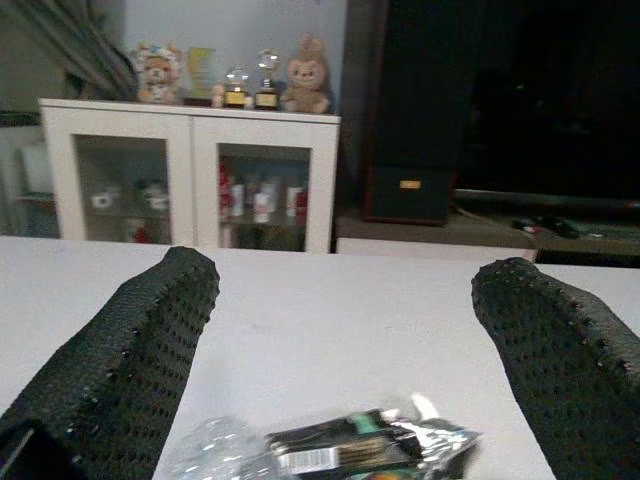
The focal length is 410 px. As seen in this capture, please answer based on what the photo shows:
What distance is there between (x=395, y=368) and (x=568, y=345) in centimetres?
25.0

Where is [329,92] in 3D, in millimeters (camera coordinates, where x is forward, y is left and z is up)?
(1190, -36, 424)

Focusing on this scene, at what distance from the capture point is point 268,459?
214 millimetres

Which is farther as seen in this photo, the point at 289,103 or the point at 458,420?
the point at 289,103

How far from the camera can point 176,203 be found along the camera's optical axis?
3.221 feet

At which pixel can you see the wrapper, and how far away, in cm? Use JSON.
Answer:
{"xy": [344, 448], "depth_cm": 21.8}

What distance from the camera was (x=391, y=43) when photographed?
89.6cm

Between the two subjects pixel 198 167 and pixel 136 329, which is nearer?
pixel 136 329

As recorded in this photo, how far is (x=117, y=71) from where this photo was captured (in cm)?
115.0

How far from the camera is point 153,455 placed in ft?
0.24

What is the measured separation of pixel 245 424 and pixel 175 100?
3.523 ft

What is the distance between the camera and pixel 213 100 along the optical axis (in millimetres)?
1120

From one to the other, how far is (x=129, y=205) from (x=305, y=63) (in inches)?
23.72

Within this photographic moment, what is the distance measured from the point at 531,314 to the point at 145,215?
1051mm

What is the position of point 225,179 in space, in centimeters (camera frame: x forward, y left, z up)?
(99.3, 22.5, 14.0)

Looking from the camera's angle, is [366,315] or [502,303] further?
[366,315]

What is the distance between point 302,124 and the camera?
93.8 cm

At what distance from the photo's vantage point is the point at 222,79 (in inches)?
44.95
